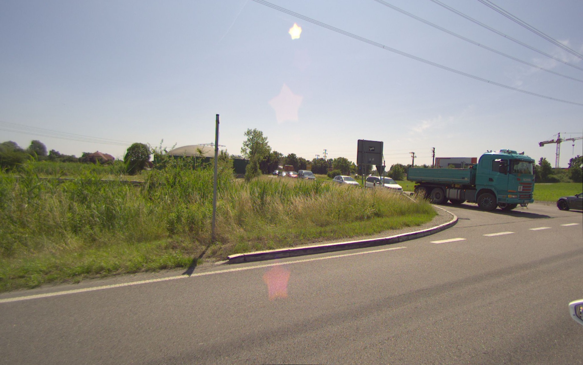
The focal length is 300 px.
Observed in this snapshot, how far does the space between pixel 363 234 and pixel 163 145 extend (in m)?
13.7

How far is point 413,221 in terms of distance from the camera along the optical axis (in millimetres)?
10572

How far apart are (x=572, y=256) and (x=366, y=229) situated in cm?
445

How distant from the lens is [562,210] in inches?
717

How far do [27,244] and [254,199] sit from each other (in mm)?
6109

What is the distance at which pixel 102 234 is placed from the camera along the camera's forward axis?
6.63 metres

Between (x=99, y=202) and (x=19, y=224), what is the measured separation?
145cm

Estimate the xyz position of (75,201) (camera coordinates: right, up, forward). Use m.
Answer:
(-5.29, -0.39, 7.26)

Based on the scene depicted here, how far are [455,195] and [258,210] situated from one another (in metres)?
15.3

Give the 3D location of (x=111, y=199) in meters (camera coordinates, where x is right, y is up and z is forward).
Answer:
(-4.49, -0.36, 7.37)

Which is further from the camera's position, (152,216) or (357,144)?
(357,144)

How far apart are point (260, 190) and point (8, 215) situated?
6493 mm

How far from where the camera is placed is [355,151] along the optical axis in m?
20.7

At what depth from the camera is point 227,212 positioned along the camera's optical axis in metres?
8.86

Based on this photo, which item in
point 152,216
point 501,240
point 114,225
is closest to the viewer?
point 114,225

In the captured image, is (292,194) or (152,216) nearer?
(152,216)

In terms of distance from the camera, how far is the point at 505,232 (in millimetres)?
9741

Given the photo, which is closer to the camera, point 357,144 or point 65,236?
point 65,236

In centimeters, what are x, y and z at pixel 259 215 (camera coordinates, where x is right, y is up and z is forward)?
(-106, -92, 925)

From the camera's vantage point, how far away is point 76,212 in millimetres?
7225

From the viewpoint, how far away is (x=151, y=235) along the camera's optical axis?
6.95 meters

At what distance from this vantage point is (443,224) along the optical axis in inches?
427

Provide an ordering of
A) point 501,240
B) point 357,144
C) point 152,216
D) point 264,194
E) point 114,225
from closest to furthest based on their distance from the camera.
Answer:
point 114,225
point 152,216
point 501,240
point 264,194
point 357,144
